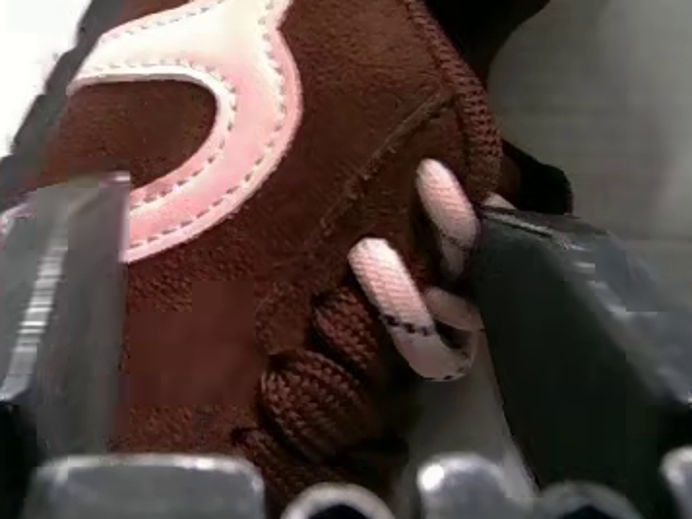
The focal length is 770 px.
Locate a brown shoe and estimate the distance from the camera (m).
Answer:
[295,148], 0.102 m

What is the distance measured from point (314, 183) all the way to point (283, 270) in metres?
0.012

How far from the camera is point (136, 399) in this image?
97mm

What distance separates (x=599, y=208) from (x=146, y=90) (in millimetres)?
75

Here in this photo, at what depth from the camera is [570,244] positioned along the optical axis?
8.3 centimetres

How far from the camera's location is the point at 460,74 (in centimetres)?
10.3

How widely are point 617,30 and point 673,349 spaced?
0.084 m

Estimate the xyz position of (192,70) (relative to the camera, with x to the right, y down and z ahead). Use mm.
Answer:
(-24, -30, 117)

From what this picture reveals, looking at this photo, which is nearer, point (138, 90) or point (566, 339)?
point (566, 339)

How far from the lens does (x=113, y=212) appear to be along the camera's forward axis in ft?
0.328

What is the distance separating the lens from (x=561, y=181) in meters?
0.123

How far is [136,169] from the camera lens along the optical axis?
0.111 metres

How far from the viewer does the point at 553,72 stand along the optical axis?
5.49 inches

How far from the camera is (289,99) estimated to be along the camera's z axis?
0.108 meters

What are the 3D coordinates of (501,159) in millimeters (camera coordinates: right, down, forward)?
(20, -13, 104)

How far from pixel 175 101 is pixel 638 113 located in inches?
2.99
